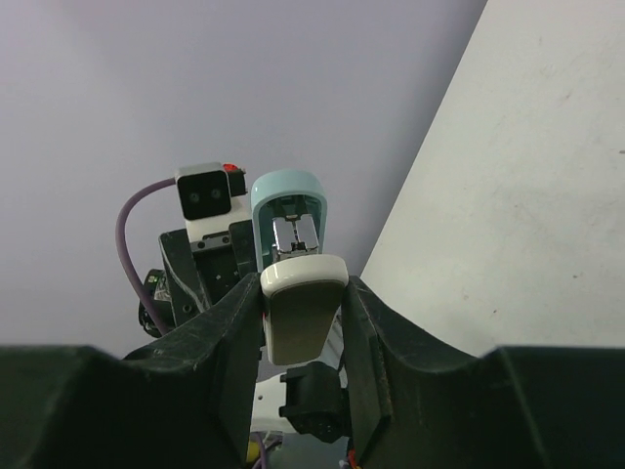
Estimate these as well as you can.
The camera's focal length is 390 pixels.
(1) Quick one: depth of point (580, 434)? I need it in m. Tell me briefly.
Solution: Along the camera's viewing axis, point (580, 434) is 0.029 m out.
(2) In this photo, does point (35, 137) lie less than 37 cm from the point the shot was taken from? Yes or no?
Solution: no
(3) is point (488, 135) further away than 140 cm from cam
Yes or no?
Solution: no
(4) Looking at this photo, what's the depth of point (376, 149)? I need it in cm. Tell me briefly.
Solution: The distance from the camera to point (376, 149) is 78.5 cm.
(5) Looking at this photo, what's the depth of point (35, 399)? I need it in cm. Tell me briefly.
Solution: Looking through the camera, point (35, 399) is about 3.0 cm away.
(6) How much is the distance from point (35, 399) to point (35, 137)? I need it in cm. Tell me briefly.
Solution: The straight-line distance between point (35, 399) and point (35, 137) is 76.3 cm.
